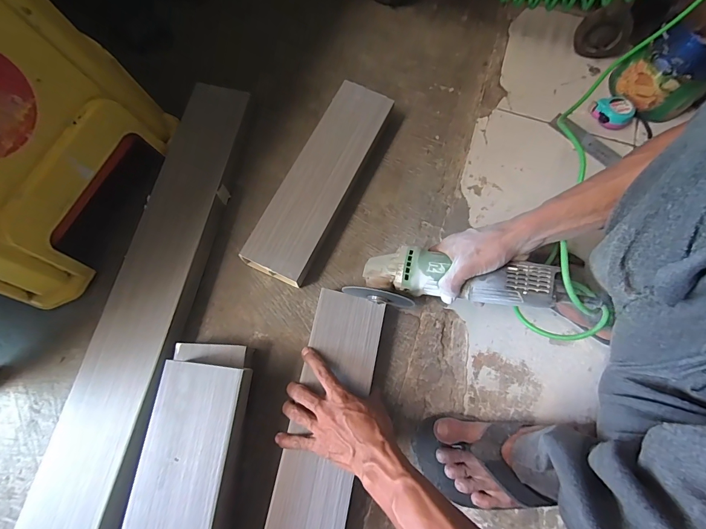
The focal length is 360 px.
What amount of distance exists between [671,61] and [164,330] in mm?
924

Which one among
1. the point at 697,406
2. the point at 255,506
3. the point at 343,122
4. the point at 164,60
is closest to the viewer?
the point at 697,406

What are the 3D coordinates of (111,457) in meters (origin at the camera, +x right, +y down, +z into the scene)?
(-0.318, 0.254, 0.468)

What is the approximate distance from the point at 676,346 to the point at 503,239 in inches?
7.30

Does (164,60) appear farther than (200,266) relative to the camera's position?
Yes

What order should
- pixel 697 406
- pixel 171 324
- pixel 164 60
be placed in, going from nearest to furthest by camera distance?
pixel 697 406, pixel 171 324, pixel 164 60

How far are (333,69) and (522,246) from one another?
20.61 inches

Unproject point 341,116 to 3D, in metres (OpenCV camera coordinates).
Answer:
(-0.020, -0.265, 0.635)

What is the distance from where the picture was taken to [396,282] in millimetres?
478

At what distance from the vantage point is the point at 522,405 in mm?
530

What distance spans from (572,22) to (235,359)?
91.2cm

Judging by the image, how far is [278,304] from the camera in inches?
22.80

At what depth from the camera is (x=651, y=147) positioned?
359 millimetres

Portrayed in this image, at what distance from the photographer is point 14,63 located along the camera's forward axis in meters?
0.382

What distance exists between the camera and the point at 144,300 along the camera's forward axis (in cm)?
54.9

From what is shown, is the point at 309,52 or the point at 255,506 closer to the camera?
the point at 255,506

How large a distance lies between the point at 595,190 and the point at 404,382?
1.183 feet

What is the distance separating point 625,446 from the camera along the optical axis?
250mm

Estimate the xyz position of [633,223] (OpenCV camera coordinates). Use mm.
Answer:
(236, -34, 299)

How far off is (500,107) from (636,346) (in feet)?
1.605

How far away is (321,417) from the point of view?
44.8 cm

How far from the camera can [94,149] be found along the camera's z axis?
1.595 ft

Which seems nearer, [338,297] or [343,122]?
[338,297]
